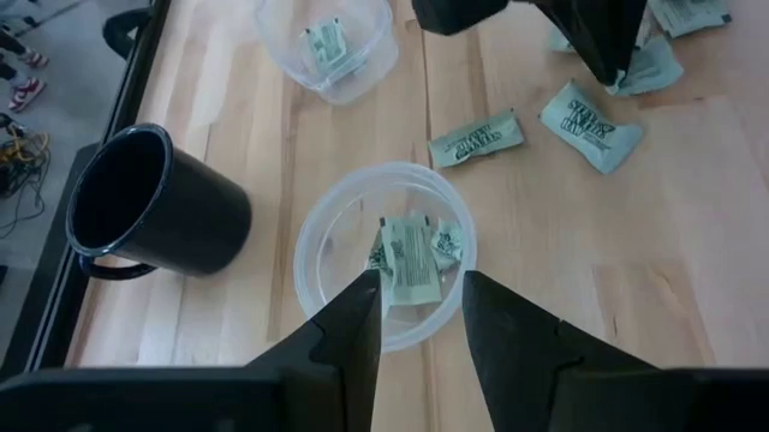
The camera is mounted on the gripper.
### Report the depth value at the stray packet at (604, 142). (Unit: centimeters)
About 23 cm

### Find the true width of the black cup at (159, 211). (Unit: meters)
About 0.12 m

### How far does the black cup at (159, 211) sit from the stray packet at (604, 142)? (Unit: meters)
About 0.28 m

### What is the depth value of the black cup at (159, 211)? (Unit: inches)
About 10 in

